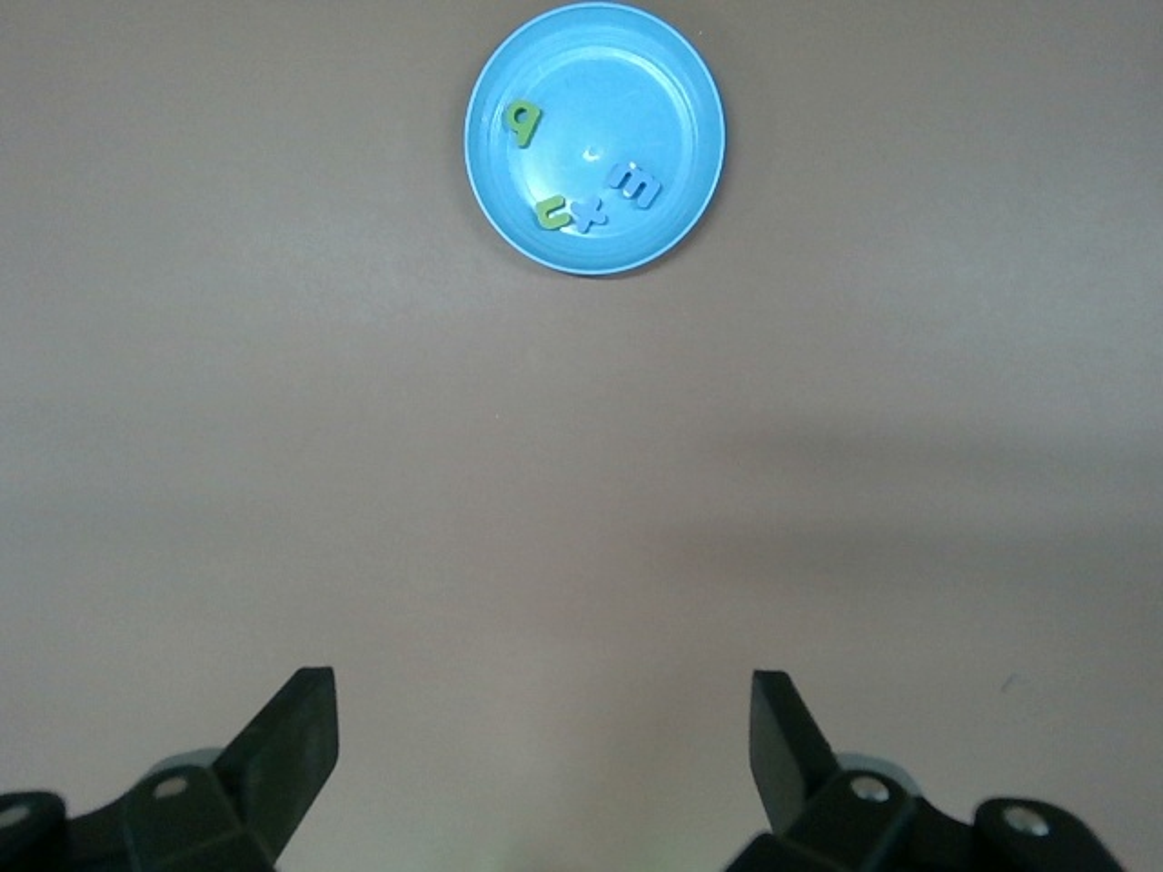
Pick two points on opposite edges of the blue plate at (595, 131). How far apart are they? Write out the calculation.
Actual size ~ 19.9 cm
Edges: (466, 138), (724, 138)
Apparent size = 724 - 466 = 258 px
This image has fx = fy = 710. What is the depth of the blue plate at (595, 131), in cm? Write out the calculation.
Distance from the camera = focal length * actual size / apparent size = 710 * 19.9 / 258 = 54.8 cm
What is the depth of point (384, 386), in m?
0.60
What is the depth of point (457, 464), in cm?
60.5
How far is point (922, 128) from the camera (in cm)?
54.7
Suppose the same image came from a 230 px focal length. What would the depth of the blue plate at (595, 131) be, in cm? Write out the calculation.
Distance from the camera = focal length * actual size / apparent size = 230 * 19.9 / 258 = 17.7 cm
